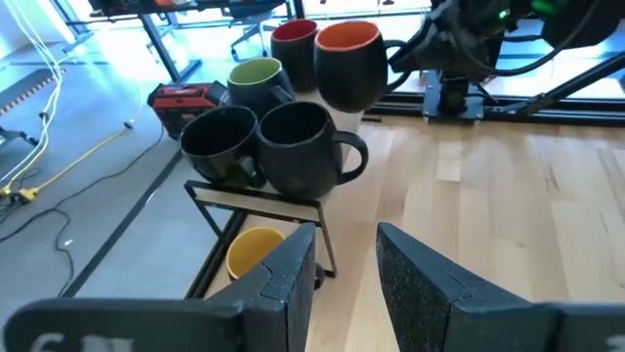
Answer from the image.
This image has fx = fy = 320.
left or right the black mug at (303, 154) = left
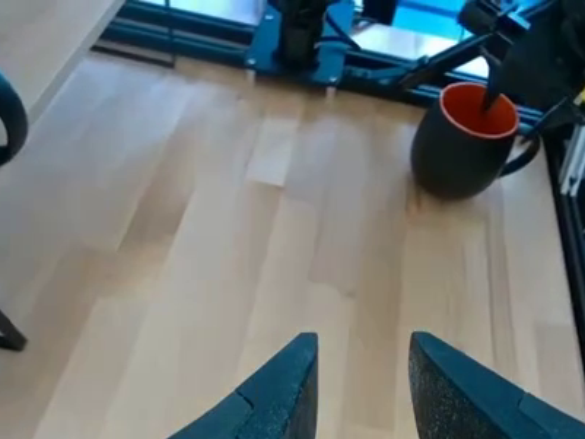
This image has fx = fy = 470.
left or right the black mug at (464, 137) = right
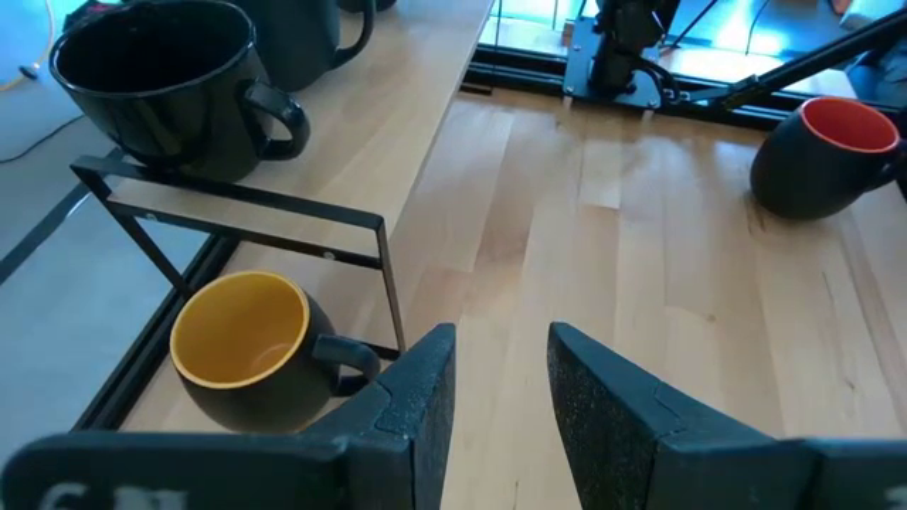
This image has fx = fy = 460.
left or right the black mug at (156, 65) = left
